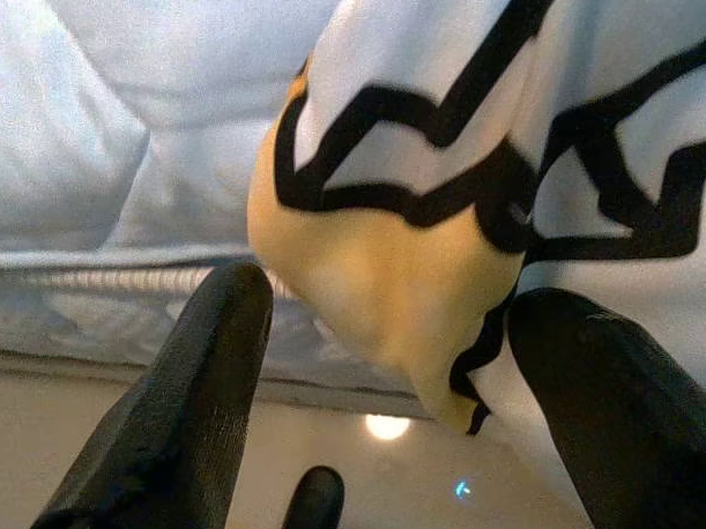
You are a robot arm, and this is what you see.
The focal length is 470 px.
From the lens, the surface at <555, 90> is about 75 millimetres away.
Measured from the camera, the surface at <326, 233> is 87 millimetres away.
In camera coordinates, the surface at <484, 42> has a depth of 70 millimetres.
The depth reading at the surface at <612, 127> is 84 millimetres.
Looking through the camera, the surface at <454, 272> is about 82 millimetres away.
